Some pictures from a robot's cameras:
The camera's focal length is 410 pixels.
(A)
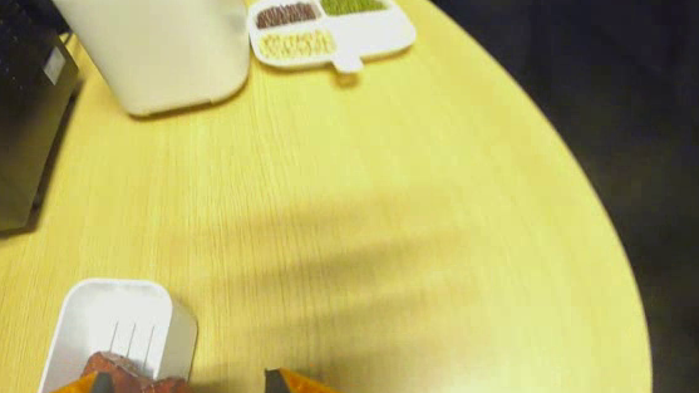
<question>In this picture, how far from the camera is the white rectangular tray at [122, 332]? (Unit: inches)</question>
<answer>8.4 inches</answer>
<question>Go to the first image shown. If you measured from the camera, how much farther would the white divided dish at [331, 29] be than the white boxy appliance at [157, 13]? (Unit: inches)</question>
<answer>4.6 inches</answer>
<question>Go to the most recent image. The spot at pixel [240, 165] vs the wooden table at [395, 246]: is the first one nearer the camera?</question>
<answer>nope</answer>
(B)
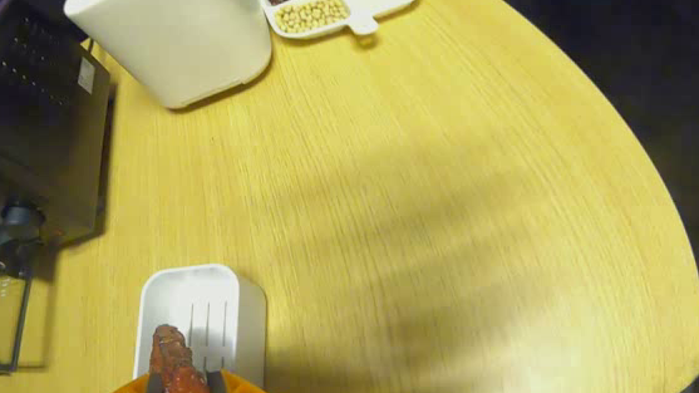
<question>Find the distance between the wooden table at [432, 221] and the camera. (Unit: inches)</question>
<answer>10.4 inches</answer>
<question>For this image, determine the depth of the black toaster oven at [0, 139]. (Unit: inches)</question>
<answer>8.6 inches</answer>
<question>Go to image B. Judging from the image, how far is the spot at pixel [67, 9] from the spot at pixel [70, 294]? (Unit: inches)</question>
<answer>11.8 inches</answer>
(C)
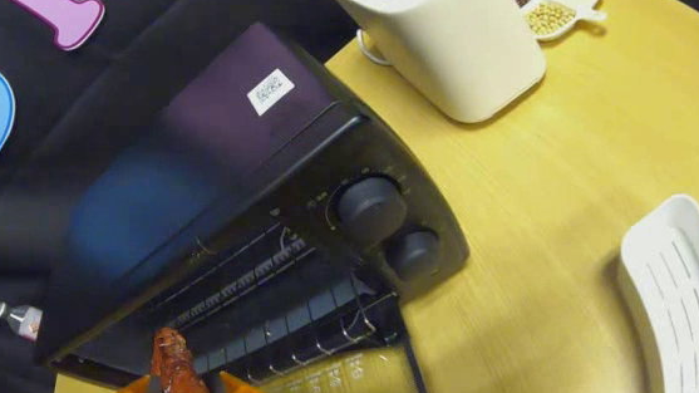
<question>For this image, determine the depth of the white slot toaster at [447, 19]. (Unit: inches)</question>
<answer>11.6 inches</answer>
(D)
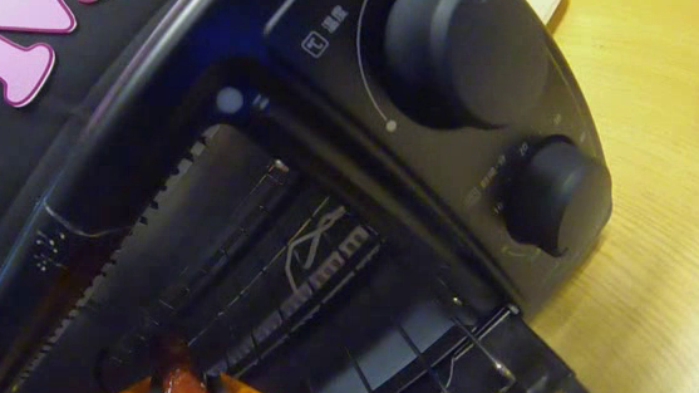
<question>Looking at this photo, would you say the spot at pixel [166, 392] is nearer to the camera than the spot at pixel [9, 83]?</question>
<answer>yep</answer>
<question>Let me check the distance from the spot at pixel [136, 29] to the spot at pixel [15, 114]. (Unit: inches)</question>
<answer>9.4 inches</answer>
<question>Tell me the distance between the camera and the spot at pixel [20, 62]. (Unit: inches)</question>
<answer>16.8 inches</answer>
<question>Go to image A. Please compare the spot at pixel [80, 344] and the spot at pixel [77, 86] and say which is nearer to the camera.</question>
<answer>the spot at pixel [80, 344]</answer>
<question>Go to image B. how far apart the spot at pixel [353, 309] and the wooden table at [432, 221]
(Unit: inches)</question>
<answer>3.1 inches</answer>
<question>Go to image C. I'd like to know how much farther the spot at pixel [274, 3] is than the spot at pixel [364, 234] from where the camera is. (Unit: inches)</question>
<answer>16.1 inches</answer>
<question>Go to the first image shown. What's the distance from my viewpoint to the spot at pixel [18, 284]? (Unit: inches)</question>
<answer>9.2 inches</answer>
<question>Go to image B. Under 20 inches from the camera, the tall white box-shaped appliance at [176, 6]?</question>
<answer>yep</answer>
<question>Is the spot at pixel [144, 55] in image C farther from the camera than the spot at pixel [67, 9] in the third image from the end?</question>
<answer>yep</answer>
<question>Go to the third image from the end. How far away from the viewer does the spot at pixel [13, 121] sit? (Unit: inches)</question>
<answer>9.3 inches</answer>
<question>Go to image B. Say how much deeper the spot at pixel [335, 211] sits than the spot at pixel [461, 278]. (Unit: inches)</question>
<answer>1.5 inches</answer>
